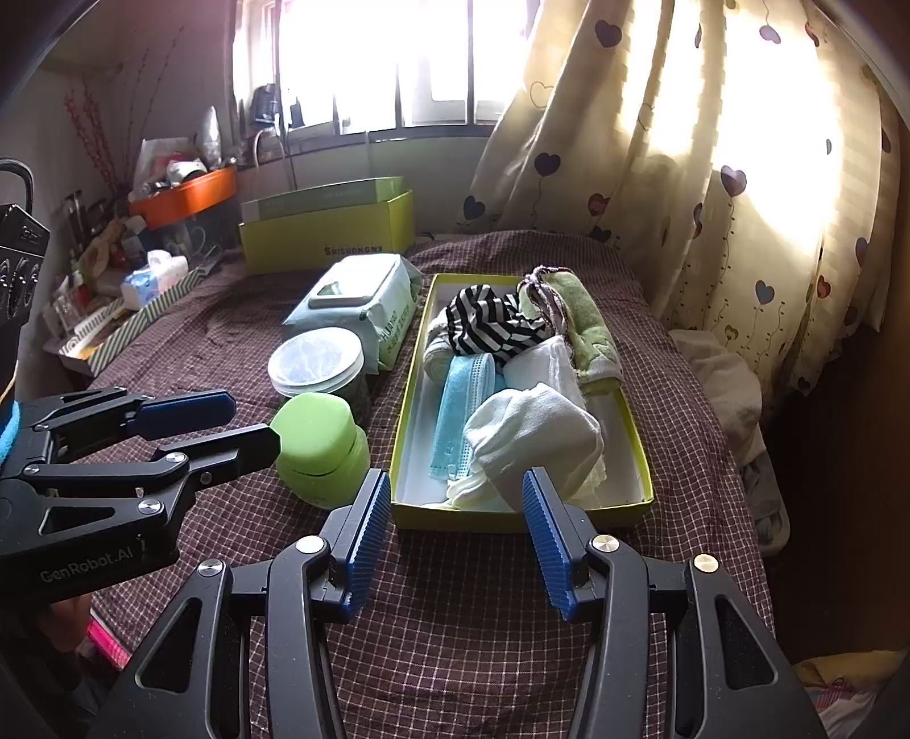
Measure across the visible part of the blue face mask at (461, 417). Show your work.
Real span: about 8.3 cm
Opposite edges: (446, 479), (477, 354)
Span in the image = sqrt((477 - 446)^2 + (479 - 354)^2) = 129 px
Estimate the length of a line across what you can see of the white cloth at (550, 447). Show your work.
Real span: about 6.8 cm
Opposite edges: (468, 443), (602, 451)
Span in the image = sqrt((602 - 468)^2 + (451 - 443)^2) = 134 px
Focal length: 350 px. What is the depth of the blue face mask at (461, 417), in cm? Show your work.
Distance = focal length * real span / span in the image = 350 * 8.3 / 129 = 22.5 cm
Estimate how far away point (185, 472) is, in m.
0.088
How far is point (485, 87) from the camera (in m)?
0.477
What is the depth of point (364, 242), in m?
0.469
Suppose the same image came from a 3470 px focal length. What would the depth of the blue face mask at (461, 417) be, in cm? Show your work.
Distance = focal length * real span / span in the image = 3470 * 8.3 / 129 = 223.3 cm
